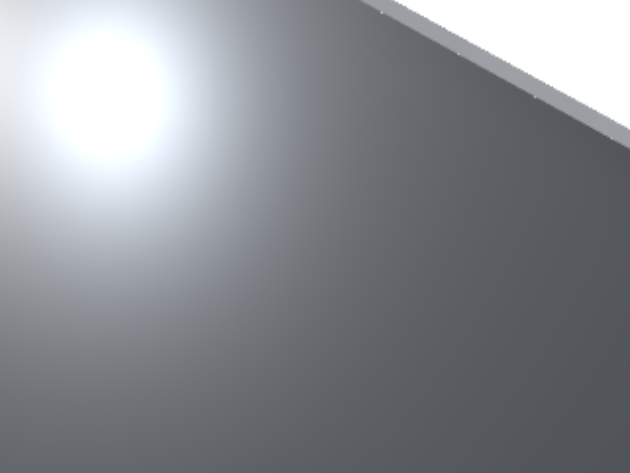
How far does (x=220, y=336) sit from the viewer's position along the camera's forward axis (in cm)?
63.7

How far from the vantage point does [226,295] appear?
25.51 inches

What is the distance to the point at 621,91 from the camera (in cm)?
71.1

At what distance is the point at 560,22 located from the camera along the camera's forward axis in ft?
2.390
